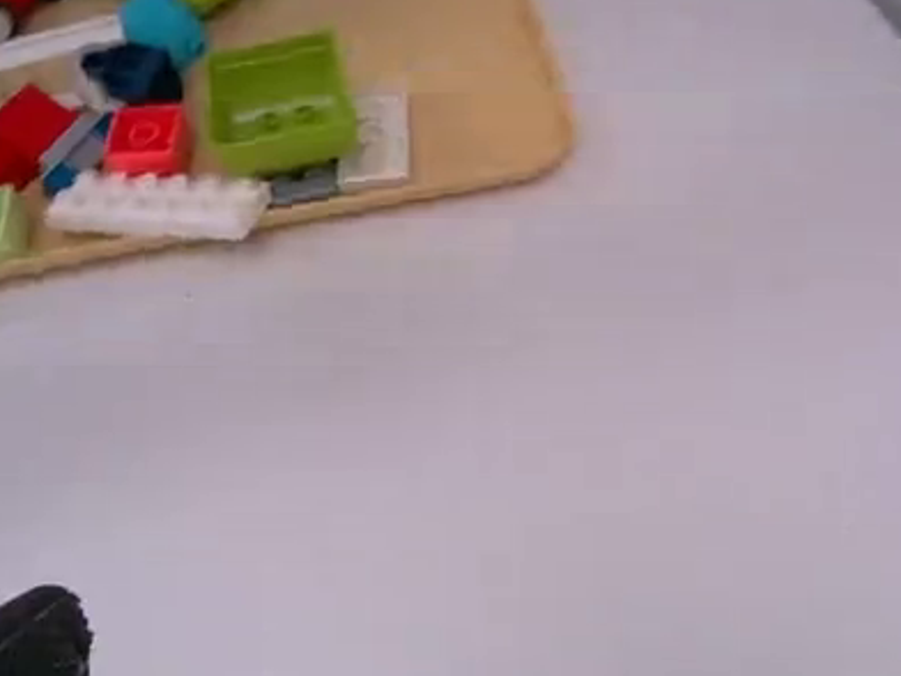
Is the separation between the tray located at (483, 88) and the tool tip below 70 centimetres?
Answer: Yep
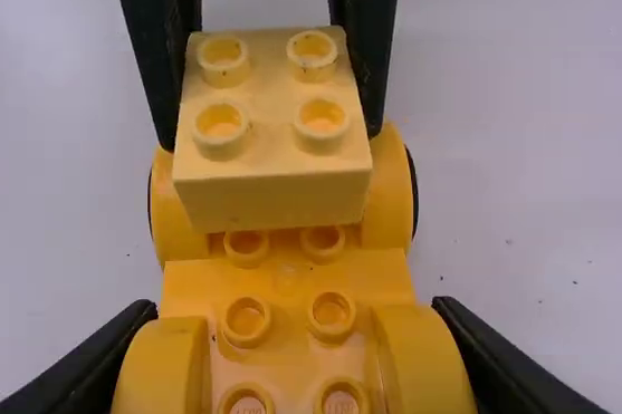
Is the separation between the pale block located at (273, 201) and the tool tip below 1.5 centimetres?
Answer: Nope
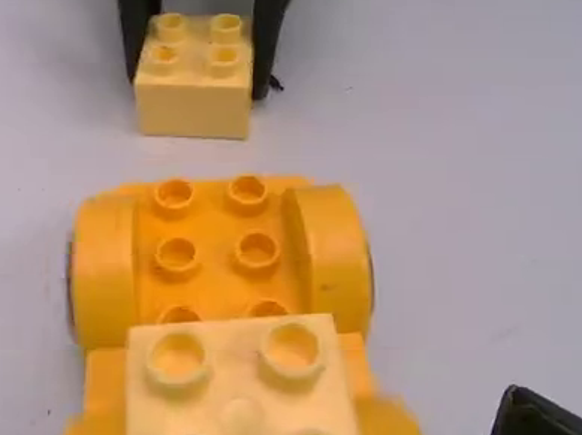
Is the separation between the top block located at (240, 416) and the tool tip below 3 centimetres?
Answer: Yep
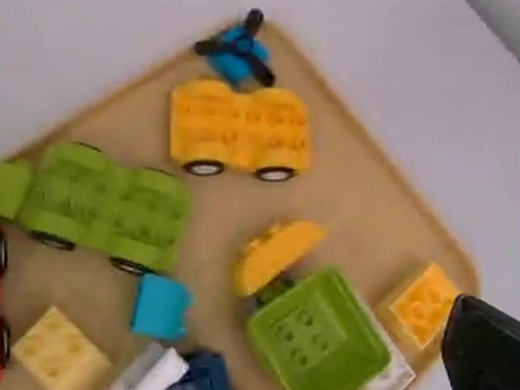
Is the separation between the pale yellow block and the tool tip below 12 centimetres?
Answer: Nope
